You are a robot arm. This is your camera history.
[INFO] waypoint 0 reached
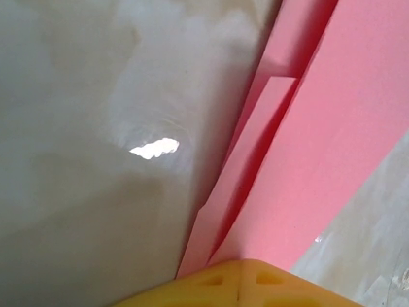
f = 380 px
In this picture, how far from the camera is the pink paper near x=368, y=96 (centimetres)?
10.6
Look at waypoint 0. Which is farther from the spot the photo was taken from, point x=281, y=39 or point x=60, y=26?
point x=281, y=39
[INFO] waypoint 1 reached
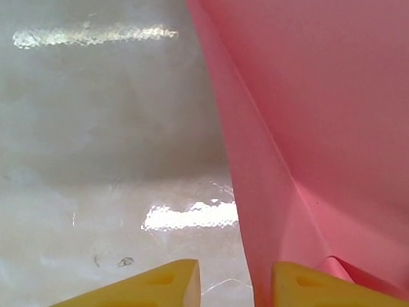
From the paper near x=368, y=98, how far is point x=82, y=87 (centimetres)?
8.5
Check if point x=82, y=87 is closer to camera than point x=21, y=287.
yes
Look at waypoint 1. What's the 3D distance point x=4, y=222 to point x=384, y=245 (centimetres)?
12.8
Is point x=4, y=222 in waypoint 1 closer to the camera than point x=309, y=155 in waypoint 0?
no
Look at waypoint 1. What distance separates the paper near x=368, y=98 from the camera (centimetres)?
11.1
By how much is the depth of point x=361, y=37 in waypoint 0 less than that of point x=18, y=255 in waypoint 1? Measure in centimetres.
4.5
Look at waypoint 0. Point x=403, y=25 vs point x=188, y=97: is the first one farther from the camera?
yes
